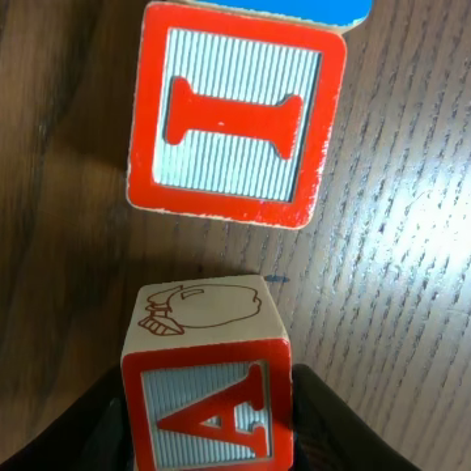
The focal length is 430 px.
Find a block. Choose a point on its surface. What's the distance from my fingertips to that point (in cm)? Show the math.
Where the fingertips would meet: at (202, 386), depth ≈ 9.5 cm
Block: at (208, 348), depth ≈ 7.6 cm
Ahead = object depth - fingertip depth = 7.6 - 9.5 = -1.9 cm
Right of the fingertips ≈ 0.1 cm
Down from the fingertips ≈ -1.4 cm
Straight-line distance = √(ahead² + right² + down²) = √((-1.9)² + 0.1² + (-1.4)²) = 2.4 cm
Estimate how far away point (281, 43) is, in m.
0.061
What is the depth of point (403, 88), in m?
0.093
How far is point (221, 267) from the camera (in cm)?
10.2
